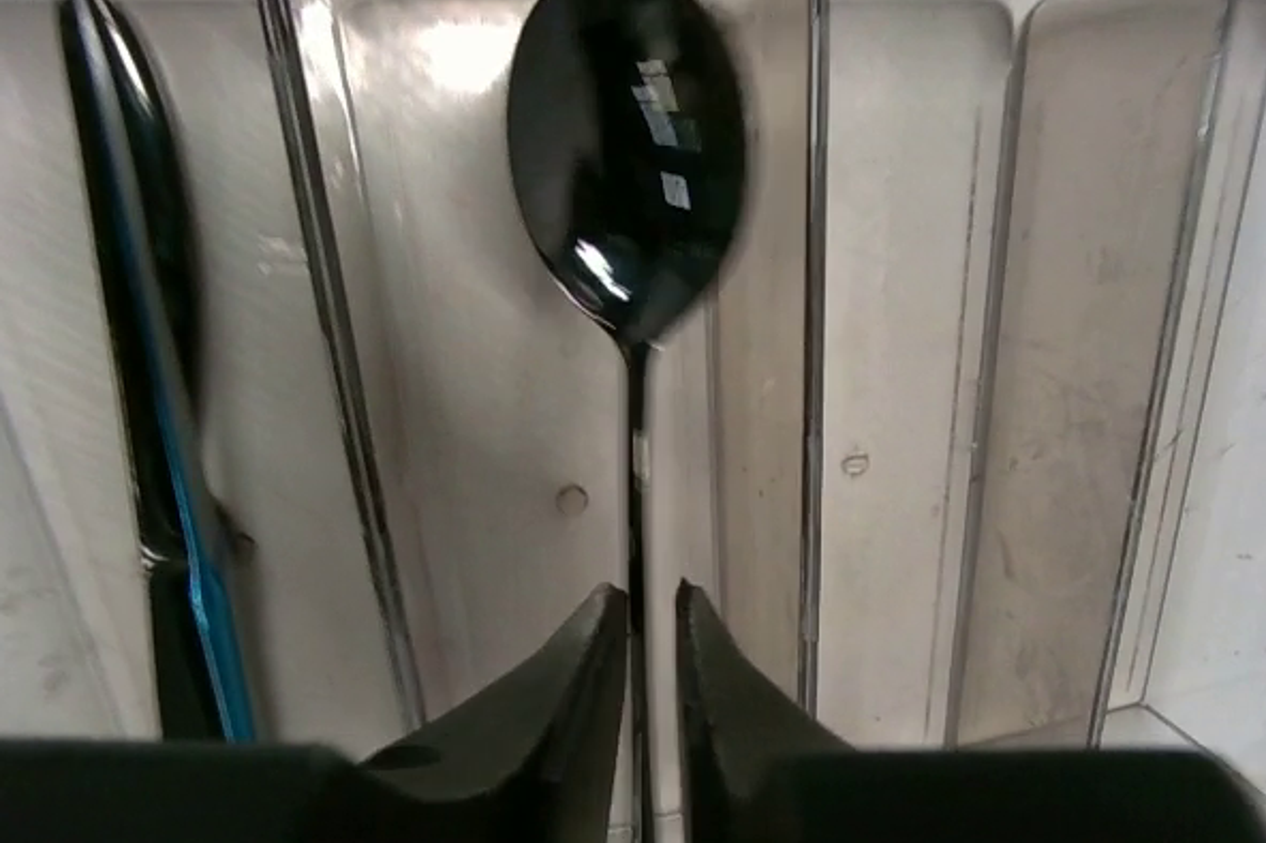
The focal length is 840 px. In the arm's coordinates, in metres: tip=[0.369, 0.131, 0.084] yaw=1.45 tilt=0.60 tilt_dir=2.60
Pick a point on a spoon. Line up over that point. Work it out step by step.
Spoon: at (625, 88)
Where the gripper would land: (586, 483)
Offset right in the picture ≈ 0.003 m
Offset up in the picture ≈ 0.086 m
Picture right, in the arm's axes = (cos(yaw), sin(yaw)) = (cos(1.45), sin(1.45)) = (0.121, 0.993)
Picture up, in the arm's axes = (-sin(yaw), cos(yaw)) = (-0.993, 0.121)
Move = offset right × picture right + offset up × picture up = 0.003 × (0.121, 0.993) + 0.086 × (-0.993, 0.121) = (-0.085, 0.013) m
New position = tip + move = (0.369, 0.131) + (-0.085, 0.013) = (0.284, 0.144) m
Distance to move = √((-0.085)² + 0.013²) = 0.086 m
Lined up already (within 0.02 m)? 0.086 ≥ 0.02, so no
